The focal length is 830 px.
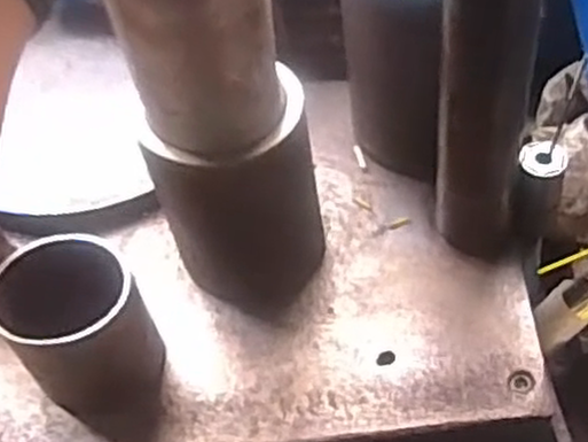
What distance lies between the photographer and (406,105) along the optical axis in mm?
679

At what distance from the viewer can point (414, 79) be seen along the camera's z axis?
656 millimetres

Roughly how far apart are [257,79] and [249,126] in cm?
3.0

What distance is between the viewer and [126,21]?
50.3 centimetres

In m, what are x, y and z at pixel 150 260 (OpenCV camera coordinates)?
(-0.107, 0.035, 0.707)

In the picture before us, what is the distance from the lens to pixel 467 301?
0.656 metres

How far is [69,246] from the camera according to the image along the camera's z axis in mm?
605

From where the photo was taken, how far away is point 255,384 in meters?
0.623

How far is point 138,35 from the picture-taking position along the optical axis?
51.0cm

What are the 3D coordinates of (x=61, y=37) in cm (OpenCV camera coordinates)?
(-19.3, -15.5, 83.2)

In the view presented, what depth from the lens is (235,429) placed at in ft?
1.964

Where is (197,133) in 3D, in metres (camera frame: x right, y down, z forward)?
(-0.053, -0.050, 0.547)

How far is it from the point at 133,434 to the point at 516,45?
0.372 metres

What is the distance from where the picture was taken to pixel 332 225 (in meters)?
0.711
